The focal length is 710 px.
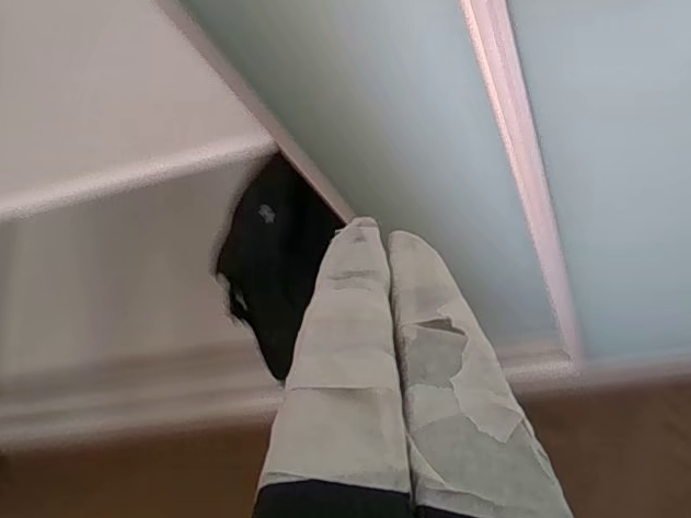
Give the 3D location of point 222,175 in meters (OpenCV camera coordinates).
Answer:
(-0.194, -0.130, 1.114)

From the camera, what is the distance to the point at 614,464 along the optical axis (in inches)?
34.22

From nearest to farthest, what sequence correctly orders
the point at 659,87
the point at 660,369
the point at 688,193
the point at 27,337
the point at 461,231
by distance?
1. the point at 659,87
2. the point at 688,193
3. the point at 461,231
4. the point at 660,369
5. the point at 27,337

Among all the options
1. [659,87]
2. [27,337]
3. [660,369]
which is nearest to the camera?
[659,87]

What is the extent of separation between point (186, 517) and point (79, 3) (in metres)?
0.714

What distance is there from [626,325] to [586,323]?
4.6 centimetres

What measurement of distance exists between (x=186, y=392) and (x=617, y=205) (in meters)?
0.718

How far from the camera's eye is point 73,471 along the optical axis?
43.26 inches

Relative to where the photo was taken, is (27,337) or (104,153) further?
(27,337)

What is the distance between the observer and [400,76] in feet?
1.258

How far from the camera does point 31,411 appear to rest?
108.3cm

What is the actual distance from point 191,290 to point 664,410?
0.668 m

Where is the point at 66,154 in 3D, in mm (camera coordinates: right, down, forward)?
(-236, -88, 590)

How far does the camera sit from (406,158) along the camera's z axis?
0.462 meters

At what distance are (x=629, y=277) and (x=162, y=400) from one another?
690 mm

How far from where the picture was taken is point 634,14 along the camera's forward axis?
29.7cm

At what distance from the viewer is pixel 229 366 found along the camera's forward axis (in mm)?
999

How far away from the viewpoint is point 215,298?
104.4 centimetres

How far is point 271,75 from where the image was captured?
370 mm

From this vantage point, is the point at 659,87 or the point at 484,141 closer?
the point at 659,87

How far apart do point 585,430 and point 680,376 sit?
0.430 feet

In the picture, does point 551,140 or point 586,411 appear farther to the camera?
point 586,411

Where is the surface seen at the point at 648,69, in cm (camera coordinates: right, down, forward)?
(13.9, -8.6, 33.2)
